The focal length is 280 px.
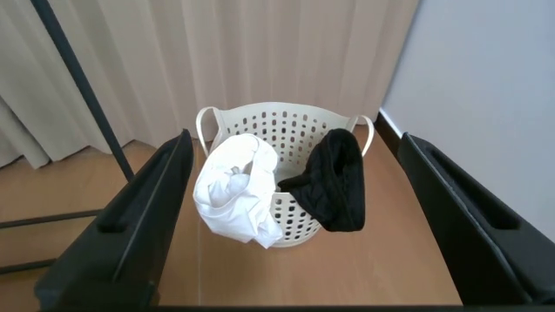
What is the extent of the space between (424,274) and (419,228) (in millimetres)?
166

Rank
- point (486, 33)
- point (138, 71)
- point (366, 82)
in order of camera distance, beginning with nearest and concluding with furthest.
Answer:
1. point (486, 33)
2. point (138, 71)
3. point (366, 82)

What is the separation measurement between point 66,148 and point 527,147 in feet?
4.905

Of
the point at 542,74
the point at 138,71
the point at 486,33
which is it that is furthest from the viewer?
the point at 138,71

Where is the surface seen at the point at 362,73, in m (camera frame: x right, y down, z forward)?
(0.343, -0.330, 1.133)

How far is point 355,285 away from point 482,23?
81.2cm

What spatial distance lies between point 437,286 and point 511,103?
21.49 inches

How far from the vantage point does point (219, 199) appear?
634 mm

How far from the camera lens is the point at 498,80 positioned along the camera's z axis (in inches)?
29.20

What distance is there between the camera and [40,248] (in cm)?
86.9

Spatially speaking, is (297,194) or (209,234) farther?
(209,234)

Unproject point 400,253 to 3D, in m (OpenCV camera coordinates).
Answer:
(0.394, 0.311, 0.904)

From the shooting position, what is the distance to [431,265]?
2.878ft

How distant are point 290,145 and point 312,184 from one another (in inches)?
15.53

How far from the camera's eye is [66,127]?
3.461ft

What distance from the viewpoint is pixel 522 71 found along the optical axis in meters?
0.681

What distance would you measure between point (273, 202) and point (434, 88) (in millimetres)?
712

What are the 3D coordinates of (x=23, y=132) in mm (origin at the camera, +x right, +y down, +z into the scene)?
(-891, -84, 974)

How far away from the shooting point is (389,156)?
1.224 meters

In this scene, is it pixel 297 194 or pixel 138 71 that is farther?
pixel 138 71

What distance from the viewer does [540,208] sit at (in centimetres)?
67.7

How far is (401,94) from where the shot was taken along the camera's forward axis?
114.6 centimetres

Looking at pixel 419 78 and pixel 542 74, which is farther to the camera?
pixel 419 78
